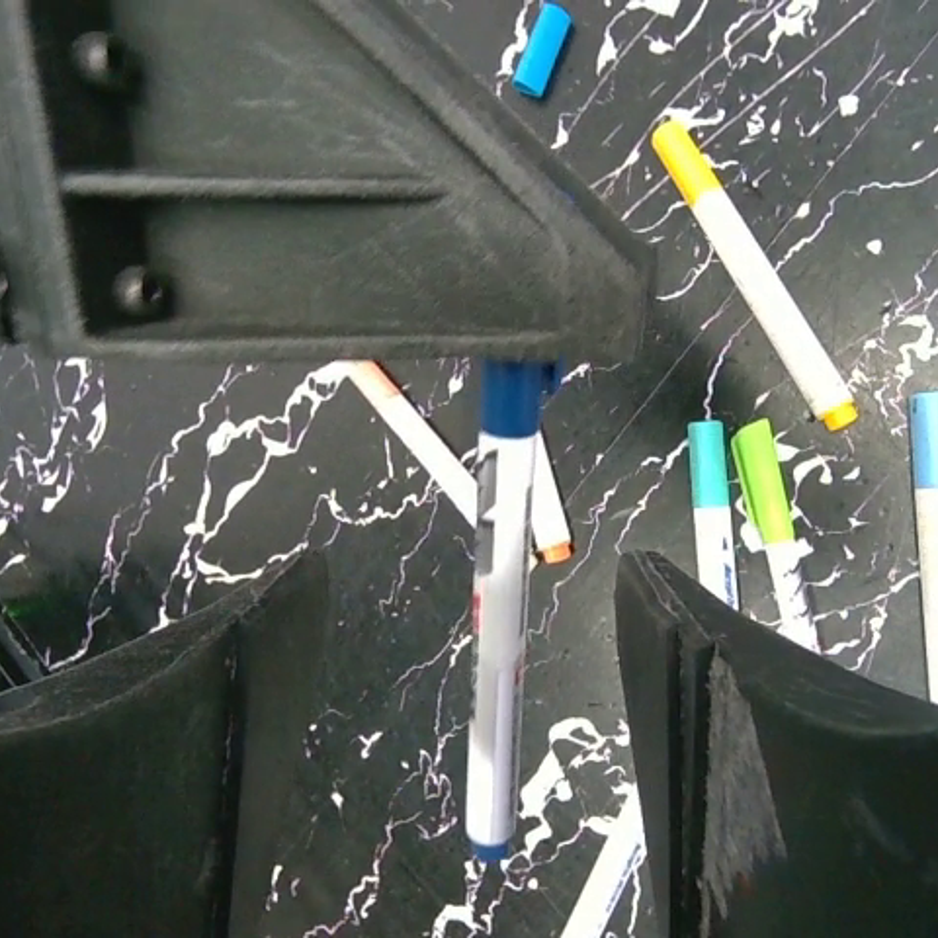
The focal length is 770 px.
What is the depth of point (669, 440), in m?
0.282
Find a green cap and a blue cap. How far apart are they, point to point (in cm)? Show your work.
Green cap: pixel (761, 479), depth: about 26.0 cm
Blue cap: pixel (935, 444), depth: about 23.8 cm
Difference in the image plane: about 4.9 cm
Depth difference = 26.0 - 23.8 = 2.2 cm
Distance = sqrt(difference in the image plane^2 + depth difference^2) = sqrt(4.9^2 + 2.2^2) = 5.4 cm
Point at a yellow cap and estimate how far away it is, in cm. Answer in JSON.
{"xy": [679, 155], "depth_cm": 26.9}
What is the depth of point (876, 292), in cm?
25.2
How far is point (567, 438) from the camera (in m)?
0.298
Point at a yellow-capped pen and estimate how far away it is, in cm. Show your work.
Pixel: (735, 245)
Opposite edges: (661, 123), (846, 425)
Apparent size = sqrt((846 - 661)^2 + (425 - 123)^2) = 354 px
True size: about 12.4 cm
Depth = focal length * true size / apparent size = 770 * 12.4 / 354 = 27.0 cm
